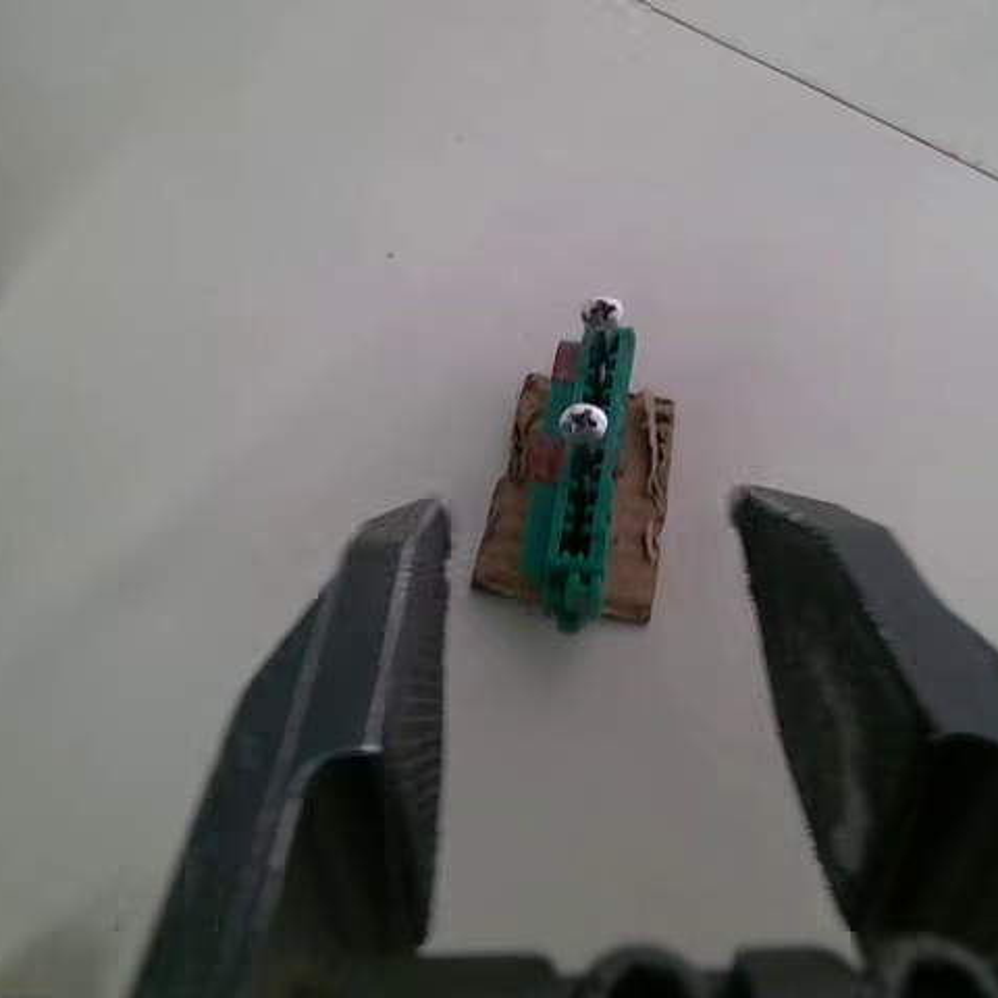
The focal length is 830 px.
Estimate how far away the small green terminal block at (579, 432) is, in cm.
13.2
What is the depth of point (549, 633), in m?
0.13
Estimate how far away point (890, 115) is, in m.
0.19
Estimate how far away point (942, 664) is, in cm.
6.3
